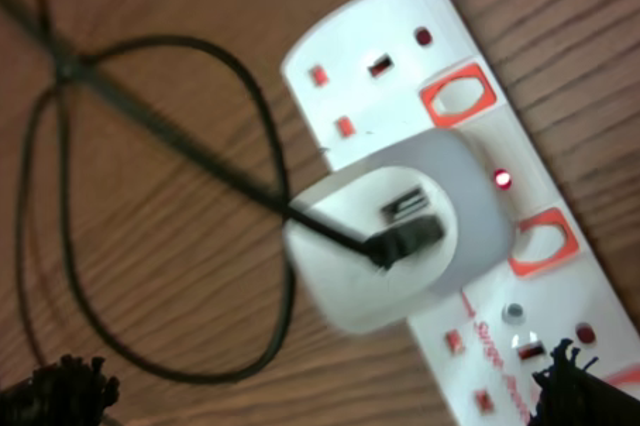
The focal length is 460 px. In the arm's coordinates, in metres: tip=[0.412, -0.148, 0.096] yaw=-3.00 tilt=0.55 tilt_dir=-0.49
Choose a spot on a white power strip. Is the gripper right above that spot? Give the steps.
White power strip: at (388, 75)
Spot straight below the gripper: (391, 318)
Offset right in the image ≈ -0.013 m
Offset up in the image ≈ 0.077 m
Image right, in the arm's axes = (cos(yaw), sin(yaw)) = (cos(-3.00), sin(-3.00)) = (-0.990, -0.141)
Image up, in the arm's axes = (-sin(yaw), cos(yaw)) = (0.141, -0.990)
Move = offset right * image right + offset up * image up = -0.013 * (-0.990, -0.141) + 0.077 * (0.141, -0.990) = (0.024, -0.074) m
New position = tip + move = (0.412, -0.148) + (0.024, -0.074) = (0.436, -0.222) m
Distance to move = sqrt(0.024^2 + (-0.074)^2) = 0.078 m
Lined up (within 0.02 m)? 0.078 >= 0.02, so no
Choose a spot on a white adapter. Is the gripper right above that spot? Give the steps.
White adapter: at (422, 177)
Spot straight below the gripper: (391, 318)
Offset right in the image ≈ 0.008 m
Offset up in the image ≈ 0.042 m
Image right, in the arm's axes = (cos(yaw), sin(yaw)) = (cos(-3.00), sin(-3.00)) = (-0.990, -0.141)
Image up, in the arm's axes = (-sin(yaw), cos(yaw)) = (0.141, -0.990)
Move = offset right * image right + offset up * image up = 0.008 * (-0.990, -0.141) + 0.042 * (0.141, -0.990) = (-0.002, -0.043) m
New position = tip + move = (0.412, -0.148) + (-0.002, -0.043) = (0.410, -0.191) m
Distance to move = sqrt((-0.002)^2 + (-0.043)^2) = 0.043 m
Lined up (within 0.02 m)? 0.043 >= 0.02, so no
